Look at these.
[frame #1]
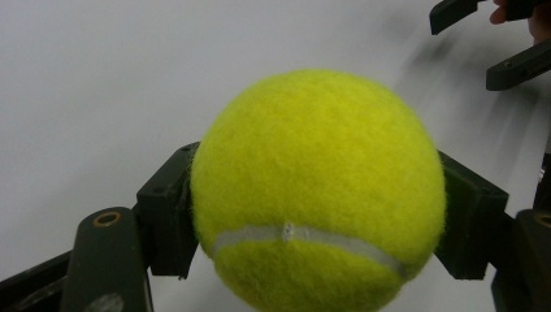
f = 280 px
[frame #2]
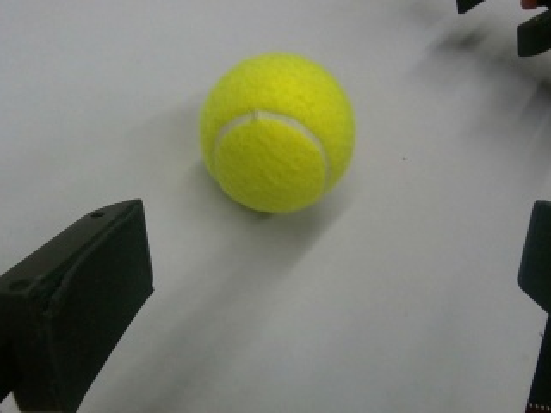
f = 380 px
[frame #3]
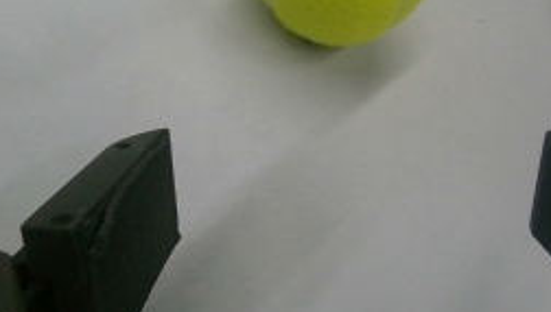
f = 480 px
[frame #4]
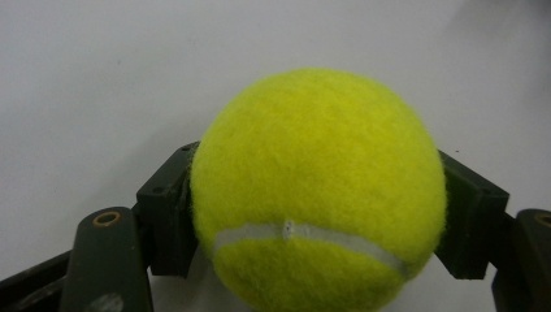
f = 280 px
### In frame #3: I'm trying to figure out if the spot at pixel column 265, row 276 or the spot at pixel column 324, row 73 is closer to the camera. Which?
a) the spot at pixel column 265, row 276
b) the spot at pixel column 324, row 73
a) the spot at pixel column 265, row 276

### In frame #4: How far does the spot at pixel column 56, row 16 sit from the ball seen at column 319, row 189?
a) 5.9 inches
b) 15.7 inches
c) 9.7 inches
a) 5.9 inches

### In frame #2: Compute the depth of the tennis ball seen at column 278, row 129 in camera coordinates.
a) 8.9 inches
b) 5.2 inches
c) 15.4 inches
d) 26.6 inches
b) 5.2 inches

